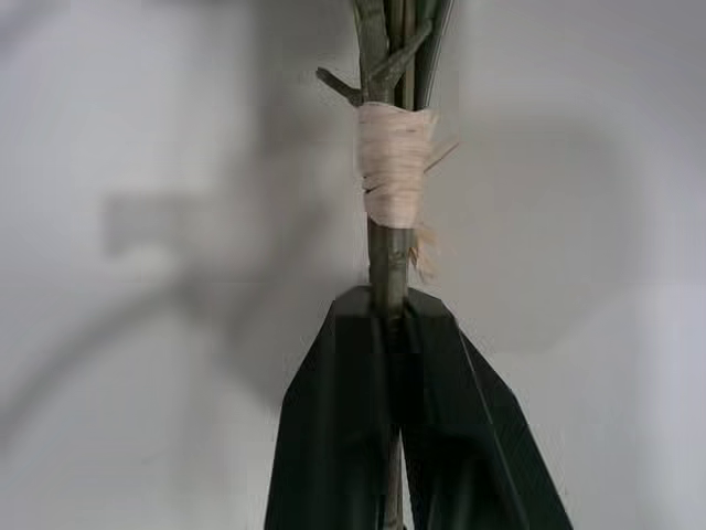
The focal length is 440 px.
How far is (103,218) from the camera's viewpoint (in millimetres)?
112

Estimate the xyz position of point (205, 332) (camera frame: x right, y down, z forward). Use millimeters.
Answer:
(-39, 18, 115)

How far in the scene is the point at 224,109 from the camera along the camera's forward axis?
0.11 m

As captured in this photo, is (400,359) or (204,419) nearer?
(400,359)

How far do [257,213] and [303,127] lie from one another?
0.080 ft

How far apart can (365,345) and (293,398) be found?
0.01 m

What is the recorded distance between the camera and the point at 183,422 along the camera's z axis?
0.384 ft

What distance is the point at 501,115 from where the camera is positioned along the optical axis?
0.11 meters

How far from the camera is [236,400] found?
4.56 inches

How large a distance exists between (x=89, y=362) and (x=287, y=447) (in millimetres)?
82

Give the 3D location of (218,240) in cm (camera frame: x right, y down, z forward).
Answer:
(-3.4, -0.7, 11.2)

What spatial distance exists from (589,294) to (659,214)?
27mm

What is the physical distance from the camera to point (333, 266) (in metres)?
0.11

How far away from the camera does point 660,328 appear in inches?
4.46

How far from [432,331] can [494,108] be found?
65 millimetres

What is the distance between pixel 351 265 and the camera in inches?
4.33

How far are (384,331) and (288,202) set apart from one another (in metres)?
0.04

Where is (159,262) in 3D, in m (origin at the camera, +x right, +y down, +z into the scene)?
(-0.050, -0.001, 0.113)

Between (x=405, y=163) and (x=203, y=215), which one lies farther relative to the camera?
(x=203, y=215)

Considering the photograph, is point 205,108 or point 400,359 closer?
point 400,359

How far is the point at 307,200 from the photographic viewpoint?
110 mm
